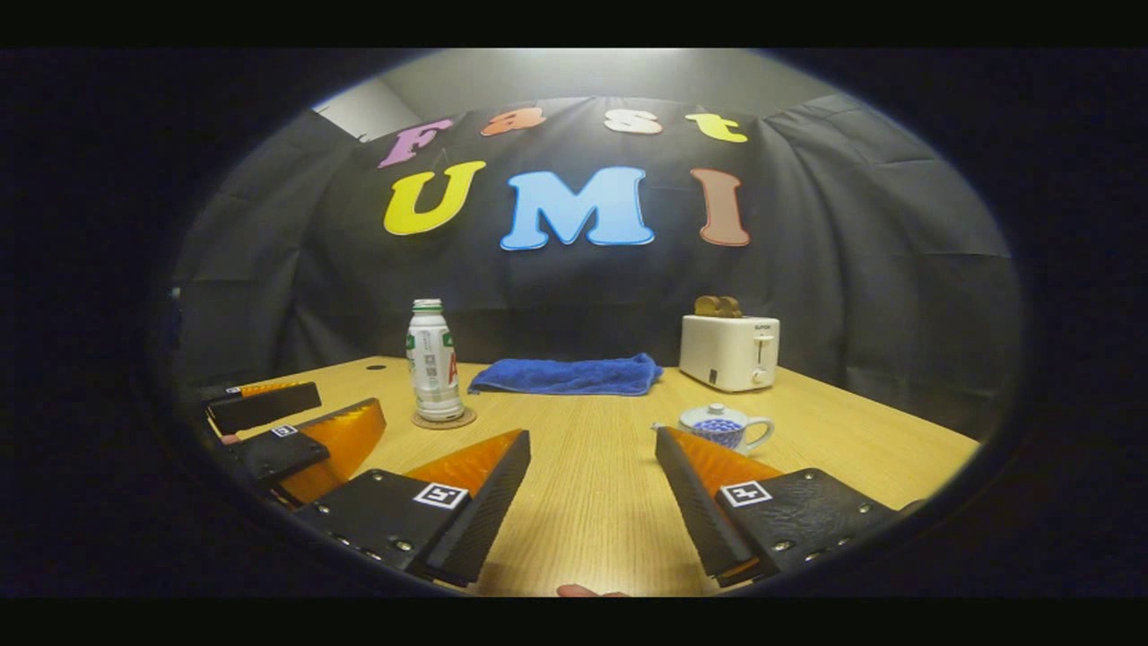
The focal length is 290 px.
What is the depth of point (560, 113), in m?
0.759
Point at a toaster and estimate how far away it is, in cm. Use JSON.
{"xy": [727, 360], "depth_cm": 45.4}
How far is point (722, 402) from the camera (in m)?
0.421
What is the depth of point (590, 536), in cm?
15.0
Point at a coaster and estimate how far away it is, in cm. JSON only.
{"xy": [468, 418], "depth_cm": 36.6}
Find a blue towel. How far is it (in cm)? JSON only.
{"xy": [524, 375], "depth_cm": 52.9}
